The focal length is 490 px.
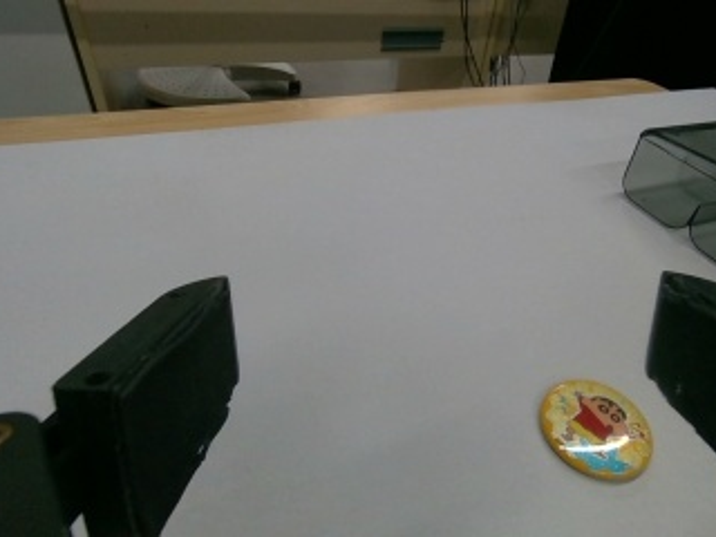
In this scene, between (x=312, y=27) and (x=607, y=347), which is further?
(x=312, y=27)

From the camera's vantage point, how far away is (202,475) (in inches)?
6.76

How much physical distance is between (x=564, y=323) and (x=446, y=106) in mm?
327

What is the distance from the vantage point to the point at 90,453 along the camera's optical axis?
64mm

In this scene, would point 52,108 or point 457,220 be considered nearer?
point 457,220

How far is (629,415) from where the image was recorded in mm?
191

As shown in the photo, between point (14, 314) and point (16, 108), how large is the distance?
1198 millimetres

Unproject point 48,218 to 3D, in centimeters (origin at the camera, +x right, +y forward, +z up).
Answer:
(-17.2, 28.1, 2.8)

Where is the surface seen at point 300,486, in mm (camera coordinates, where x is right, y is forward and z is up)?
(-20, 170, -76)

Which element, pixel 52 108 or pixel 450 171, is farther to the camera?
pixel 52 108

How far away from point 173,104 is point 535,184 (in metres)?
1.59

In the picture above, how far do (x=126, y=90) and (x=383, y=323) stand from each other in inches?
73.55

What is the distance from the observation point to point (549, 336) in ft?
0.76

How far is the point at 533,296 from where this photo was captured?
0.830 feet

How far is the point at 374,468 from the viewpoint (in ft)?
0.58

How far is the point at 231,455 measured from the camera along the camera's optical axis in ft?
0.58

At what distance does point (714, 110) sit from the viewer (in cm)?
50.3

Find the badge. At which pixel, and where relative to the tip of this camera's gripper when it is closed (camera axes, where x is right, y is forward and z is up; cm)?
[596,430], offset (7.7, 7.3, -5.7)
